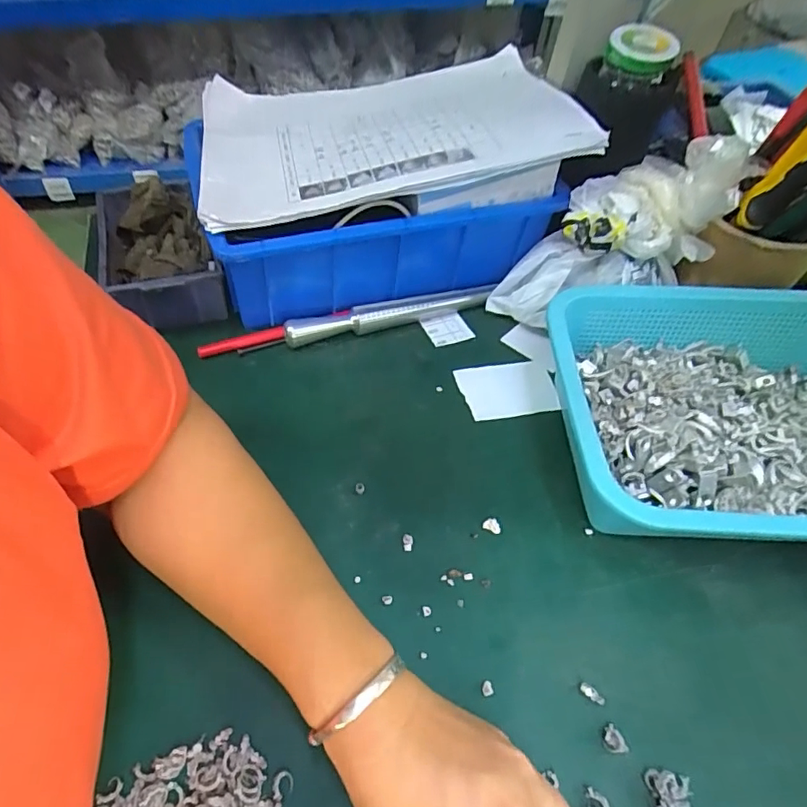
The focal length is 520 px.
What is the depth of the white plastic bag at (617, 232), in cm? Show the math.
Edges: (488, 296), (740, 192)
Actual span ≈ 21.9 cm
Span in pixels = √((740 - 488)² + (296 - 192)²) = 273 px
Depth = focal length × actual span / span in pixels = 520 × 21.9 / 273 = 41.7 cm
